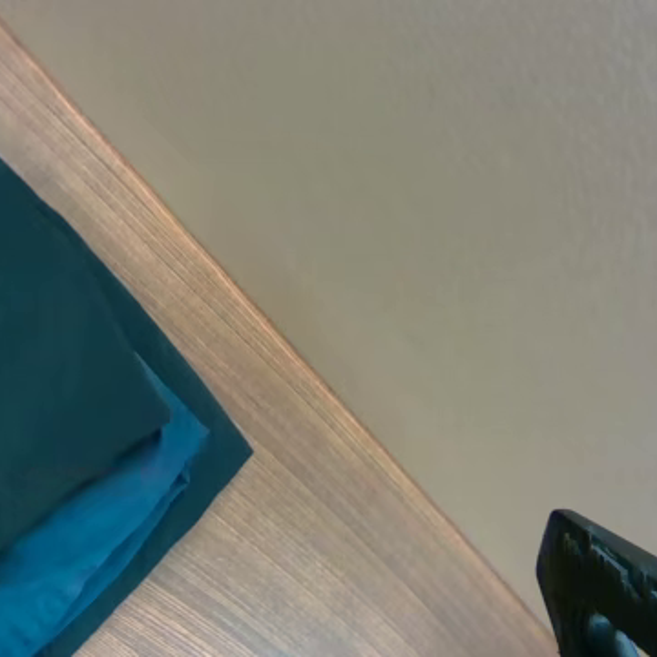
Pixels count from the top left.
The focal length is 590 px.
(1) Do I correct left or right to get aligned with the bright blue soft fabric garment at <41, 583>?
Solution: left
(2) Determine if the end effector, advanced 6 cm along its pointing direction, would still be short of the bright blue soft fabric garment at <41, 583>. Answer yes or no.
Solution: yes
